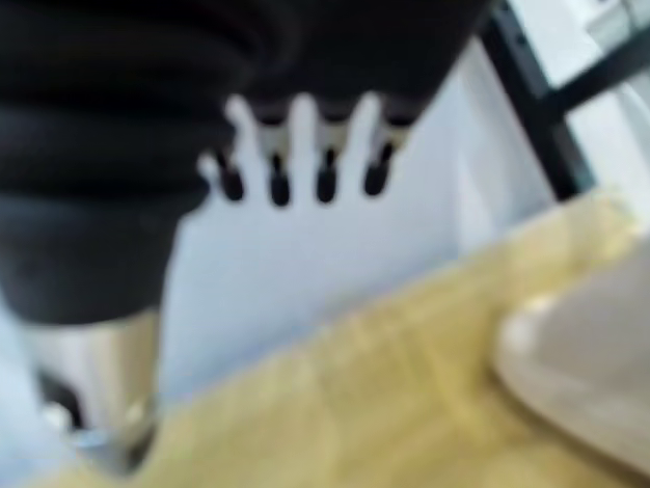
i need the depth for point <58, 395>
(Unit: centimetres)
around 5.9 centimetres

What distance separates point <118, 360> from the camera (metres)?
around 0.061 metres

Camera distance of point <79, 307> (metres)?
around 0.053 metres

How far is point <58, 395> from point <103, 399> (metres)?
around 0.008 metres

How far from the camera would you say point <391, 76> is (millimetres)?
around 81 millimetres

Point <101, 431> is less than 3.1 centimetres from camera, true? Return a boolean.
false

